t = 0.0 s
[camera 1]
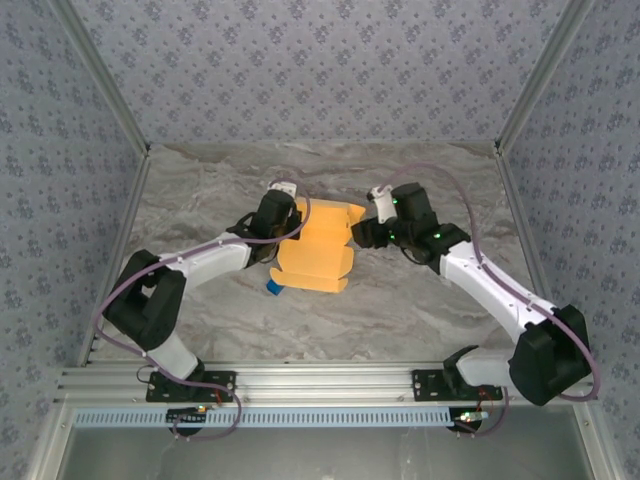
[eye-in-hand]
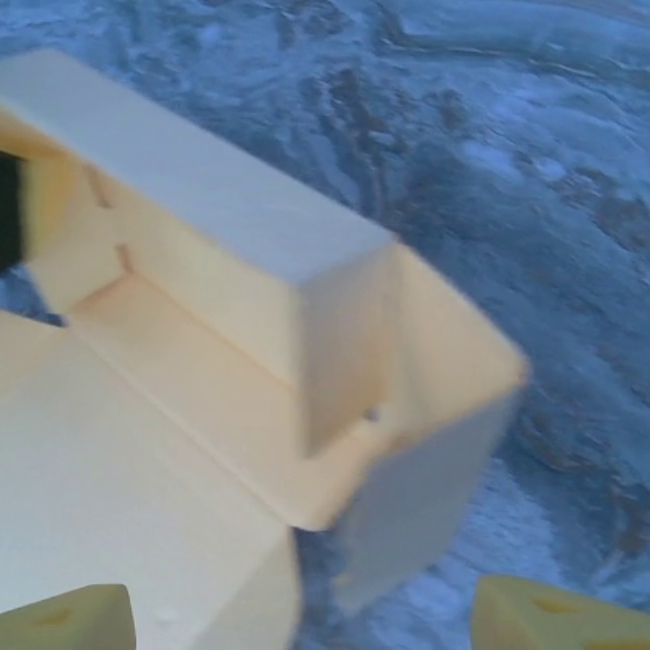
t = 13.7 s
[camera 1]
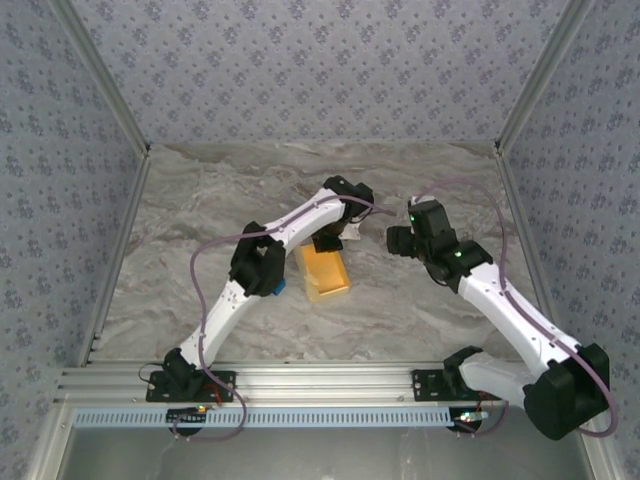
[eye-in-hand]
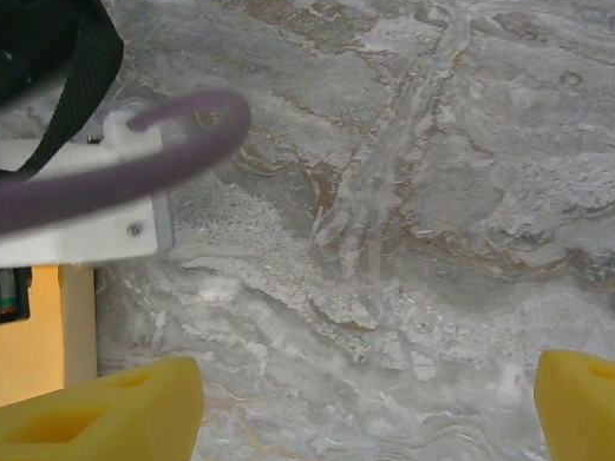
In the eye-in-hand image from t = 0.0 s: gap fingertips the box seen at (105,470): 15.9 cm
